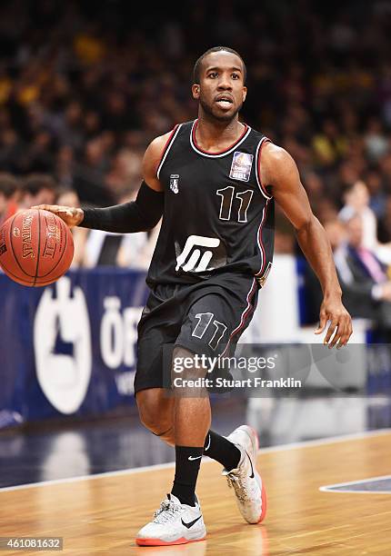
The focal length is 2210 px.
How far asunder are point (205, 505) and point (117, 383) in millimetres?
7727

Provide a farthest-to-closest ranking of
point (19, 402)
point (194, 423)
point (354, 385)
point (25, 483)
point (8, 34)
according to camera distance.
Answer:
1. point (8, 34)
2. point (354, 385)
3. point (19, 402)
4. point (25, 483)
5. point (194, 423)

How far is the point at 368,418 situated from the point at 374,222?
24.1 ft

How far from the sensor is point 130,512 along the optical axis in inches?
416

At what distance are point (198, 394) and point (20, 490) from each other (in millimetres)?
3222

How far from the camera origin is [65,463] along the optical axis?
46.0 feet

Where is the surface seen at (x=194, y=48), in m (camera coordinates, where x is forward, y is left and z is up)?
(35.69, 0.02, 3.71)

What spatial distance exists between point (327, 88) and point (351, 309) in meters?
13.8

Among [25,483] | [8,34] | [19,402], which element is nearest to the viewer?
[25,483]

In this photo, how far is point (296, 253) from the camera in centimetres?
2594

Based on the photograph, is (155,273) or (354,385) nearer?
(155,273)

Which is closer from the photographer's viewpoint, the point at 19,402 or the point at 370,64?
the point at 19,402

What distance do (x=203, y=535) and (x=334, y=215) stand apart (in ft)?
47.8

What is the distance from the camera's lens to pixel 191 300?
30.5 feet

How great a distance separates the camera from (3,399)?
16727mm

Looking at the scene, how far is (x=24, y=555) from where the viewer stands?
856 cm

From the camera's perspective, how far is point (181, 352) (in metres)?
8.91

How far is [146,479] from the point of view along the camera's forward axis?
12793 millimetres

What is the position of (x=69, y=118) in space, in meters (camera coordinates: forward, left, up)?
(27.60, 1.57, 1.99)

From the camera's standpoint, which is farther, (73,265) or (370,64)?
(370,64)

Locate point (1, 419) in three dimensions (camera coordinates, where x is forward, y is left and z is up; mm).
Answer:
(16812, 1477, -1076)

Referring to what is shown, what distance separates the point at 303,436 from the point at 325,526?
7.00 meters

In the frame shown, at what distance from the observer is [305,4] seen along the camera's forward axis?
1529 inches
